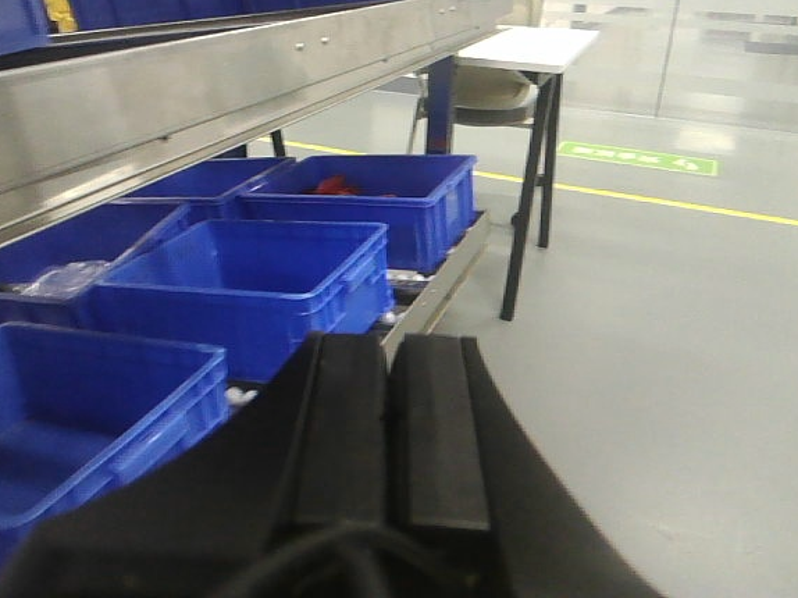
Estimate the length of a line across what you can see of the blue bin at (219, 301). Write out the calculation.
Physical size ≈ 52.9 cm
Edges: (93, 301), (391, 301)
Size in pixels = 391 - 93 = 298 px
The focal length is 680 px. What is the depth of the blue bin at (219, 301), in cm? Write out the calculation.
Distance from the camera = focal length * physical size / size in pixels = 680 * 52.9 / 298 = 120.7 cm
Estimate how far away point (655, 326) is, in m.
1.874
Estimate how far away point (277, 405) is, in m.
0.098
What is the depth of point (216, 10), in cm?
146.4
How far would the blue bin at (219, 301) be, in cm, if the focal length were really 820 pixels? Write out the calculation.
Distance from the camera = focal length * physical size / size in pixels = 820 * 52.9 / 298 = 145.6 cm
